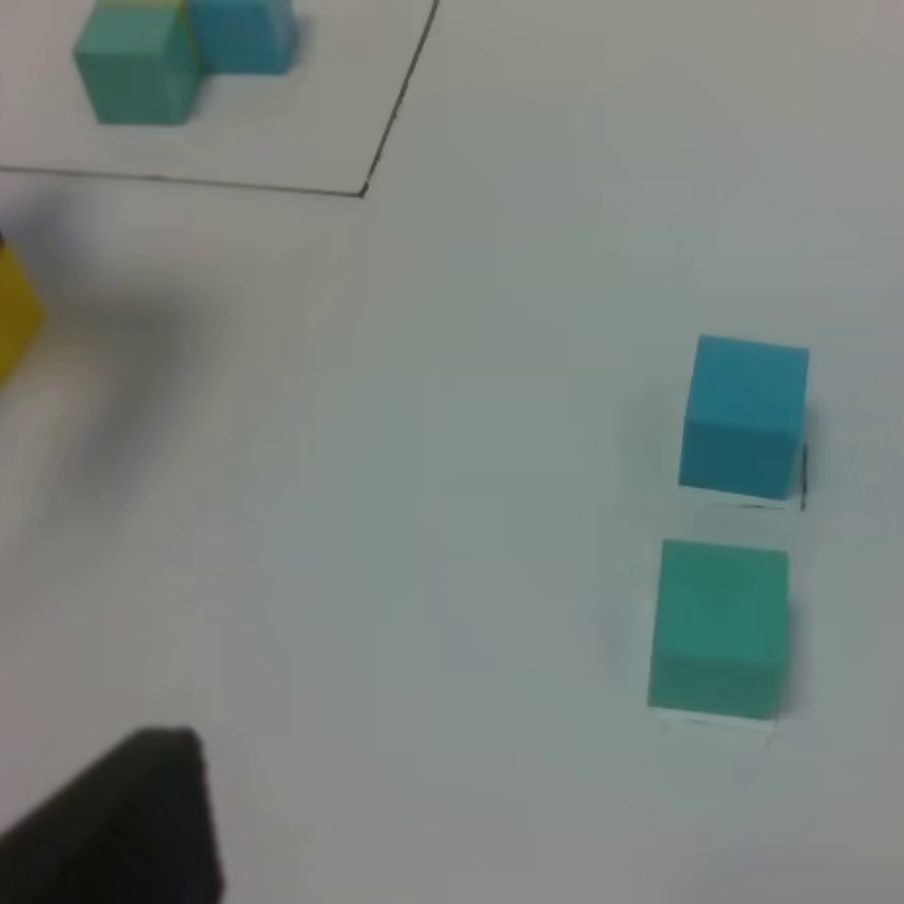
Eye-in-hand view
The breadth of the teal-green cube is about 1.6 inches.
